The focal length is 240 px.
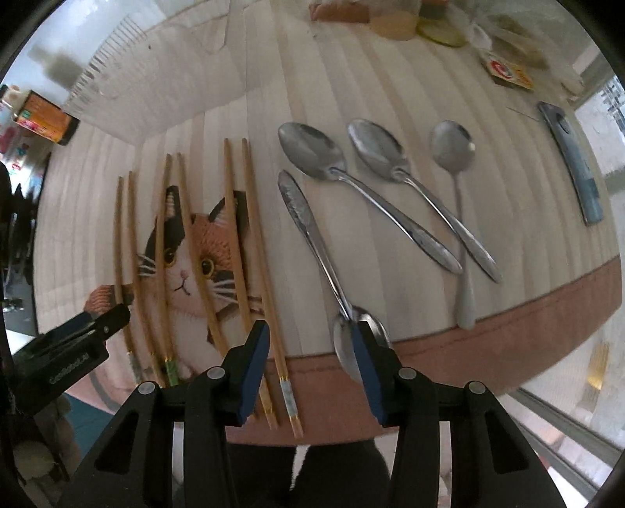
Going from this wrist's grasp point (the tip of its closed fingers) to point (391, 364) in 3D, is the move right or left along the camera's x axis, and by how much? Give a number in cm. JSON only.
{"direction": "right", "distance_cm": 2.8}

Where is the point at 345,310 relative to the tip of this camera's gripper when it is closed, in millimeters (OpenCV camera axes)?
(21, -8, 29)

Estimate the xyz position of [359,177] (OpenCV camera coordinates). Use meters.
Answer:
(0.033, -0.064, 0.162)

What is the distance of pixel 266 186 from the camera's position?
17.0 cm

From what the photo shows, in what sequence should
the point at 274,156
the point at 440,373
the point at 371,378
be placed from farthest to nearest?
the point at 274,156
the point at 440,373
the point at 371,378

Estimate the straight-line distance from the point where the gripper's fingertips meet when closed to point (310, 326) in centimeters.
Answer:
3.2

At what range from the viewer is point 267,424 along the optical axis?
159mm

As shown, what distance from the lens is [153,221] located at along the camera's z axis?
179mm

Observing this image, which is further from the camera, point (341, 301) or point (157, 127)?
point (157, 127)

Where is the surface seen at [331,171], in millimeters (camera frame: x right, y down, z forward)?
(13, -67, 160)

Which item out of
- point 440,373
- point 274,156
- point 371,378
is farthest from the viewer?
point 274,156

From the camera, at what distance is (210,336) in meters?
0.168

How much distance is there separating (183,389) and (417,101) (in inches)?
9.96

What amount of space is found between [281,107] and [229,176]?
0.076 m

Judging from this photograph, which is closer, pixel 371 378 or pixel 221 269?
pixel 371 378

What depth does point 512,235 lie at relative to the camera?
0.148 m

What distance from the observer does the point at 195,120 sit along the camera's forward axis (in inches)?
7.18

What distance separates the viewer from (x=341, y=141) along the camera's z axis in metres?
0.166

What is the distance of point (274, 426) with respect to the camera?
158 mm

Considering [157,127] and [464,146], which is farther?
[157,127]

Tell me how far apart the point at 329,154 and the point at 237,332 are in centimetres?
14.3

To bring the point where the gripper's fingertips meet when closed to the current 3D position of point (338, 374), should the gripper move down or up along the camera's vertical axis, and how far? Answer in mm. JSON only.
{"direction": "down", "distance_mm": 38}

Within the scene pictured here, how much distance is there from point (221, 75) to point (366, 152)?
186 mm

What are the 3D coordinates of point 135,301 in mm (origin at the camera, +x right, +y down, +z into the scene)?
(-162, 31, 176)

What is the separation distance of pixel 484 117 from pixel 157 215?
31.8cm

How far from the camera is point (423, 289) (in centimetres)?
15.4
